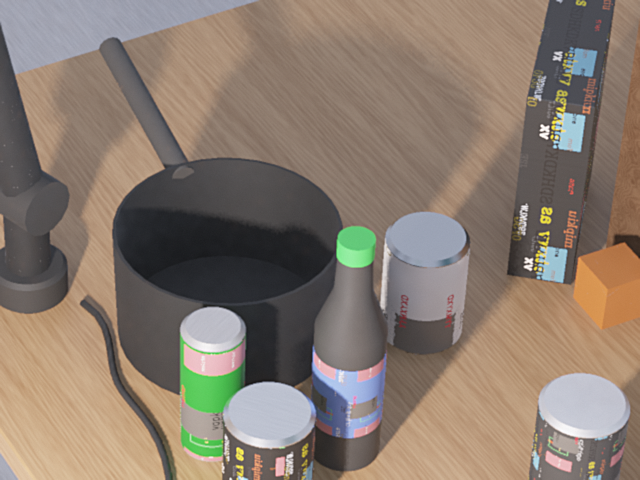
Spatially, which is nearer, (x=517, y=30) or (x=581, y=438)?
(x=581, y=438)

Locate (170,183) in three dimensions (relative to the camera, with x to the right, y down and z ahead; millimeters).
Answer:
(-134, -50, 2178)

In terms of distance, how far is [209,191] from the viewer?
220.1cm

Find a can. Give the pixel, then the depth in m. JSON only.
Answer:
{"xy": [209, 377], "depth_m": 1.984}

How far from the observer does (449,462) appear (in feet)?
6.77

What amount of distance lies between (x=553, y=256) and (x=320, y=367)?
0.33 metres

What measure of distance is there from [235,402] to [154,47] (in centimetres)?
65.2

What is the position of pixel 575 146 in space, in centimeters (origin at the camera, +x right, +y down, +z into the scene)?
(22.4, -8.2, 214.2)

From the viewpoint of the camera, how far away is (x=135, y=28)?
388.5 cm

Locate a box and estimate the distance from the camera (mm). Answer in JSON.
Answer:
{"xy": [559, 139], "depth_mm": 2140}

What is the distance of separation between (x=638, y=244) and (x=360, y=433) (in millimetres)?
375

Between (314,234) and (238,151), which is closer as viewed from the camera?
(314,234)

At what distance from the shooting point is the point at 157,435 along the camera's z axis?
6.774 ft

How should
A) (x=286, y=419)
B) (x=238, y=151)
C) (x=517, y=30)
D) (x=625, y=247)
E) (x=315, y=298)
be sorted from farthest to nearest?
1. (x=517, y=30)
2. (x=238, y=151)
3. (x=625, y=247)
4. (x=315, y=298)
5. (x=286, y=419)

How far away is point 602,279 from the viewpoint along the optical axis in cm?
217.6

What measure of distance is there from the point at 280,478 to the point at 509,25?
77.7 centimetres

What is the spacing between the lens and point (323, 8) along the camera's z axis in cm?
257.0

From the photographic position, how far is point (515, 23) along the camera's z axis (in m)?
2.56

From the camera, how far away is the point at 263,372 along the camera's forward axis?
2092 millimetres
